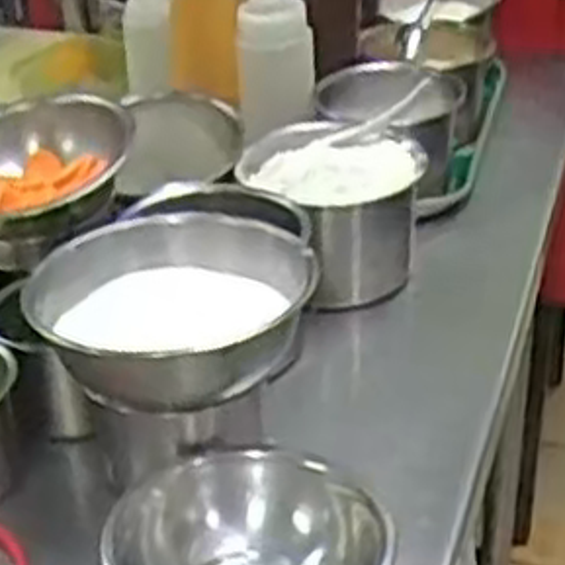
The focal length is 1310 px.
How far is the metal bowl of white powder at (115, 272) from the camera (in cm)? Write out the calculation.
Opposite edges: (21, 293), (313, 293)
Real size ≈ 17.7 cm
Size in the image = 313 − 21 = 292 px
Distance from the camera = focal length × real size ÷ size in the image = 1310 × 17.7 ÷ 292 = 79.4 cm
